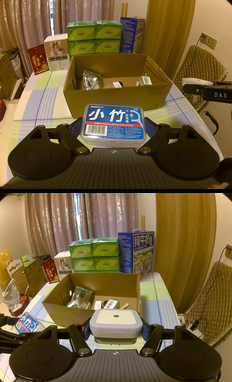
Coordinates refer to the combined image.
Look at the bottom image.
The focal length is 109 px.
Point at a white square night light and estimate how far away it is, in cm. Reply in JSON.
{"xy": [116, 322], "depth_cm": 10.4}
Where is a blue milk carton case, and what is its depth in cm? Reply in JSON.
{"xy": [136, 252], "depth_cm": 50.6}
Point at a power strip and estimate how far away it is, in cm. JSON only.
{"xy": [195, 331], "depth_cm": 55.9}
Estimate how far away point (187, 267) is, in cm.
65.5
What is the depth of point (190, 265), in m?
0.642
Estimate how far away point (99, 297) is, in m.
0.524
